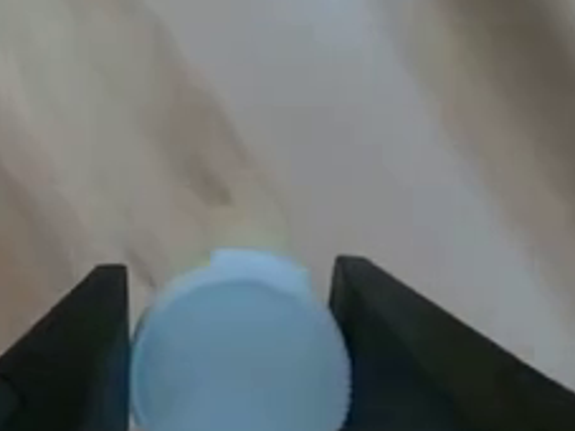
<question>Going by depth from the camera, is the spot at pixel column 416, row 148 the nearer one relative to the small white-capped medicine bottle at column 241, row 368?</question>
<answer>no</answer>
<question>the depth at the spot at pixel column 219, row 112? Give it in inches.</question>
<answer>approximately 8.0 in</answer>
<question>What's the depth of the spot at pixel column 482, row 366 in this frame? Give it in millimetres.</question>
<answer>approximately 80 mm</answer>
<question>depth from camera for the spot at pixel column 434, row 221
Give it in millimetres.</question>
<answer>approximately 208 mm</answer>
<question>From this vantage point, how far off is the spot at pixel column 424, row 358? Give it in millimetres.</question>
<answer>approximately 80 mm</answer>
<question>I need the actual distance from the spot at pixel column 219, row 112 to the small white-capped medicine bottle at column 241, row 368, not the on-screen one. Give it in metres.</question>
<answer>approximately 0.117 m</answer>
